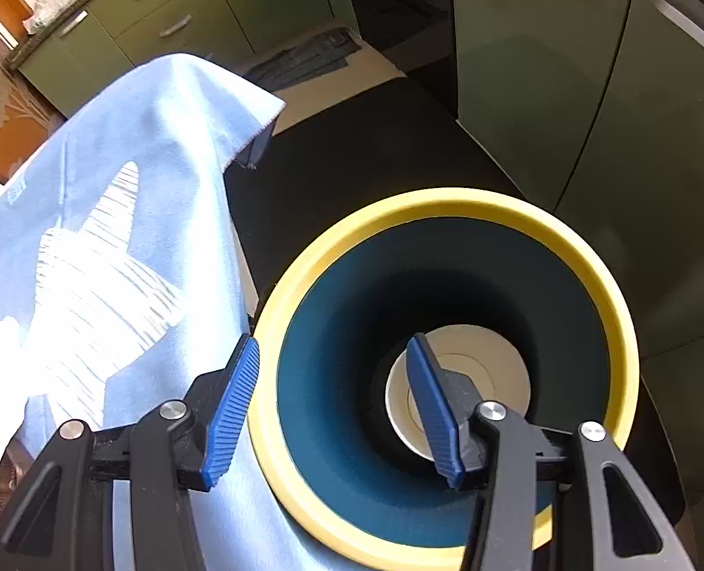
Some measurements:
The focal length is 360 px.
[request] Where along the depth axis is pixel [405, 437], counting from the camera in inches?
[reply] 11 inches
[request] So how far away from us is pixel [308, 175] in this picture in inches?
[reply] 41 inches
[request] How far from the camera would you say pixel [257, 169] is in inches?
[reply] 44 inches
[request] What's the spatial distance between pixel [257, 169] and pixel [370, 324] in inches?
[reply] 39 inches
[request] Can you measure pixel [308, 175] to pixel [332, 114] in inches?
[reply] 11 inches
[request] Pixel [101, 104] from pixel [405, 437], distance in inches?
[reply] 17 inches
